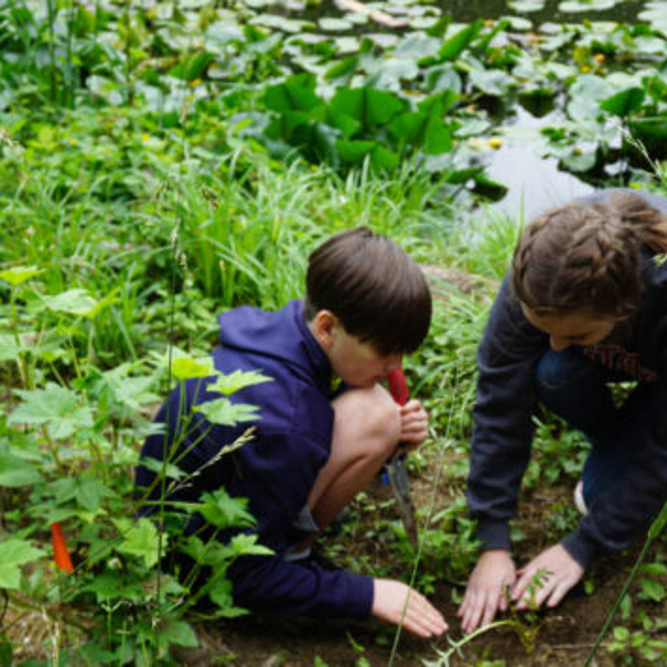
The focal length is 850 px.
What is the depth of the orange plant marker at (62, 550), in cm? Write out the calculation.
Opposite edges: (53, 522), (68, 573)
True size across the line of sight: about 8.0 cm
Size in pixels = sqrt((68 - 53)^2 + (573 - 522)^2) = 53 px
Depth = focal length * true size / size in pixels = 850 * 8.0 / 53 = 128.3 cm
